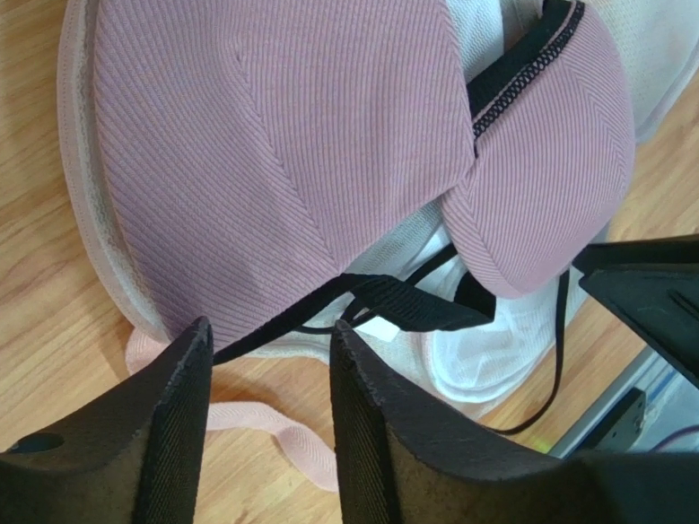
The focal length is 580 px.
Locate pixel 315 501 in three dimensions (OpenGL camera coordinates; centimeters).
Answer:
(-1.8, -12.2, -29.8)

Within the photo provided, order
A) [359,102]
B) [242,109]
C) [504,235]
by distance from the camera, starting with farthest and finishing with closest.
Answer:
1. [504,235]
2. [359,102]
3. [242,109]

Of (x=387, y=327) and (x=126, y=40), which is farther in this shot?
(x=387, y=327)

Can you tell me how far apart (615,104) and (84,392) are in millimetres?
240

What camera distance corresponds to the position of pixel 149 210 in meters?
0.144

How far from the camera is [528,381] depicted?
1.353ft

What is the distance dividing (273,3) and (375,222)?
0.073 meters

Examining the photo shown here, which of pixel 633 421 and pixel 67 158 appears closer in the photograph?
pixel 67 158

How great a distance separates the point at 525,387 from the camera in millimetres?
413

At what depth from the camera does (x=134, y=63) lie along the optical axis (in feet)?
0.433

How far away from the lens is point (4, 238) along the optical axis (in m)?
0.150

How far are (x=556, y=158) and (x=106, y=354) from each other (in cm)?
18.7

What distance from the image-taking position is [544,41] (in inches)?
8.59

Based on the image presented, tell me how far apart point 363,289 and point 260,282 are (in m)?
0.044

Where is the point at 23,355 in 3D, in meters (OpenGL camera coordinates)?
(-0.099, -0.029, -0.166)

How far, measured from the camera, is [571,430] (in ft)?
1.656

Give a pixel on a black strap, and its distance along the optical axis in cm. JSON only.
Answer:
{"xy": [405, 304], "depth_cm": 20.7}

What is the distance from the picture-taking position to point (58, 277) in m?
0.165

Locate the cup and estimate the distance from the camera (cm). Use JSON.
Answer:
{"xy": [283, 103], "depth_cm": 16.0}
